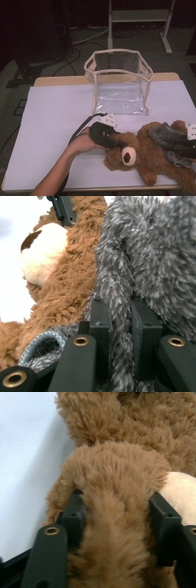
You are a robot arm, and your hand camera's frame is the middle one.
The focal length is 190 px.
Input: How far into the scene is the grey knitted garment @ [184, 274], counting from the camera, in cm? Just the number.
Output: 7.7
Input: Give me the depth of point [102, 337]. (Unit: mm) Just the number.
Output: 75
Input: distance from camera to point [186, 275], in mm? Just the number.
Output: 76
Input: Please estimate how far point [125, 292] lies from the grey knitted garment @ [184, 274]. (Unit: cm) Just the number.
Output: 2.7
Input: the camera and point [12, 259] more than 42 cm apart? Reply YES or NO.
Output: NO.
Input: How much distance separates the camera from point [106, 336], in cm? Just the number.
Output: 7.5
